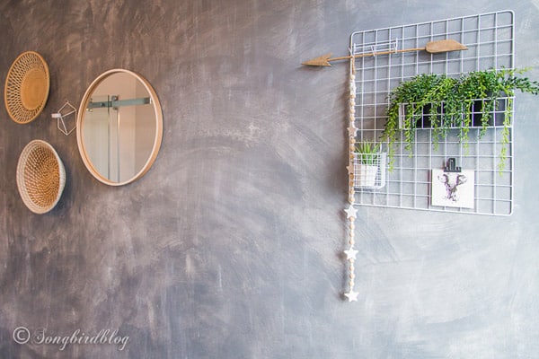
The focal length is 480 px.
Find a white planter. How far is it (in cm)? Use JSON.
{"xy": [370, 170], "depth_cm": 160.0}
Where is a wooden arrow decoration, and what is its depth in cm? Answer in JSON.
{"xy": [428, 48], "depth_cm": 157.2}
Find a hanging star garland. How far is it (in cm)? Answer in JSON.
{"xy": [351, 190], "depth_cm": 170.6}
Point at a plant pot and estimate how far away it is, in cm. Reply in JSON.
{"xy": [421, 118], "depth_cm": 152.4}
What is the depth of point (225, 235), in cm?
198.3
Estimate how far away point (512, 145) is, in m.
1.498
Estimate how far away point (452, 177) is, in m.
1.570
